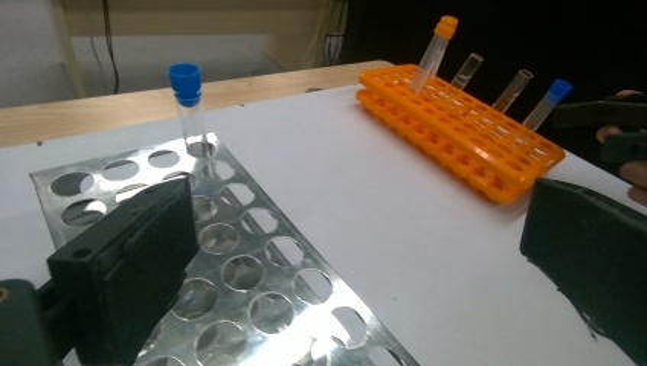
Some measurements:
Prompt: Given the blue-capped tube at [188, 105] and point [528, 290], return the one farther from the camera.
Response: Looks like point [528, 290].

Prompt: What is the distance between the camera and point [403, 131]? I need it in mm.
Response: Estimated at 409 millimetres.

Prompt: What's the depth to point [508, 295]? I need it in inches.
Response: I'd say 11 inches.

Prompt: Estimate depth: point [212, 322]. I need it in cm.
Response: It's roughly 13 centimetres from the lens.

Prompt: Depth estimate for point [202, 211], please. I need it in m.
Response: Depth: 0.17 metres.

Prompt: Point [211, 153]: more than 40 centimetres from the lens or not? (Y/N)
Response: N

